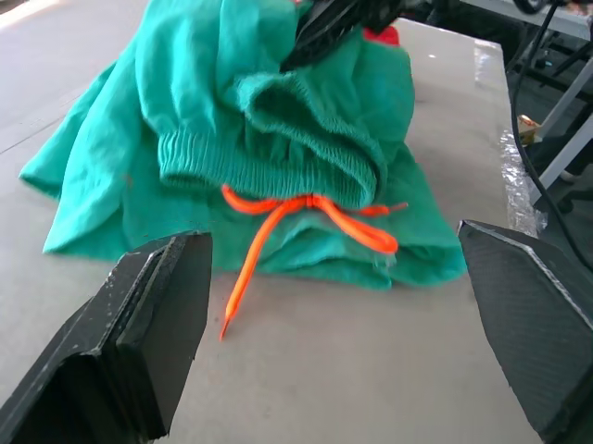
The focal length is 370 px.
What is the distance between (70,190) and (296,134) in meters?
0.11

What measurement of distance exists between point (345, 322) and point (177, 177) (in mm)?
116

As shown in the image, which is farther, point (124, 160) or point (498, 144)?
point (498, 144)

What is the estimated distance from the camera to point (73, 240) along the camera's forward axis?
7.23 inches

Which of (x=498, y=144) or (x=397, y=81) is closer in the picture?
(x=397, y=81)

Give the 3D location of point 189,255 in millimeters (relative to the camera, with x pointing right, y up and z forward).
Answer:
(-23, -8, 78)

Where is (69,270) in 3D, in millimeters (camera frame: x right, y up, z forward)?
(-119, -27, 190)

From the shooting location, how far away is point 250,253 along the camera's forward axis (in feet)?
0.60

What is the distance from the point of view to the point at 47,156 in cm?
19.7

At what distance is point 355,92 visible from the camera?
22.8 cm

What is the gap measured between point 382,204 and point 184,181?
4.41 inches

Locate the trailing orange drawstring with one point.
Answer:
[270, 221]

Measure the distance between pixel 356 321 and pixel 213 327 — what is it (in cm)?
7.3

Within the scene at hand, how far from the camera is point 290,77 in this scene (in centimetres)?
17.2

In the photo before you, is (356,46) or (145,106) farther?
(356,46)

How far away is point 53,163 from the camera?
0.20 meters

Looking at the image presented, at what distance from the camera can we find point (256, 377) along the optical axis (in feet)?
0.54

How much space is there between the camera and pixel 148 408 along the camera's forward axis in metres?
0.06
